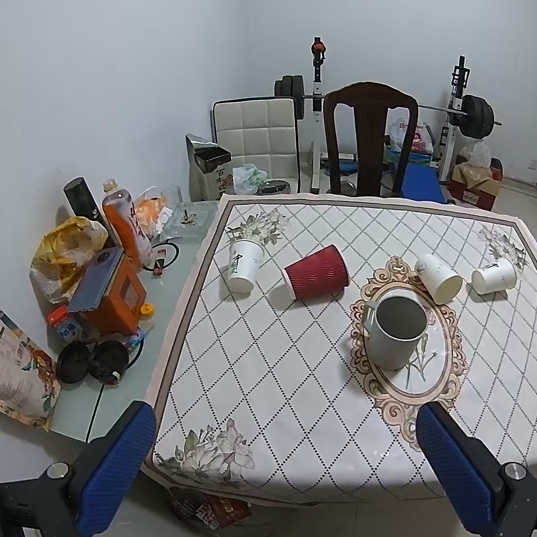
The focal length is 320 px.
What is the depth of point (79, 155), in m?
0.550
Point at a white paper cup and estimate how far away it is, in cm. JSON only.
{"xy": [492, 278], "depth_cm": 54.5}
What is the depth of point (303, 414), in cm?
46.4
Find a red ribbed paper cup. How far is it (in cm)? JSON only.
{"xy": [320, 273], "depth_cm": 55.7}
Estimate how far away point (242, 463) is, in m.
0.422
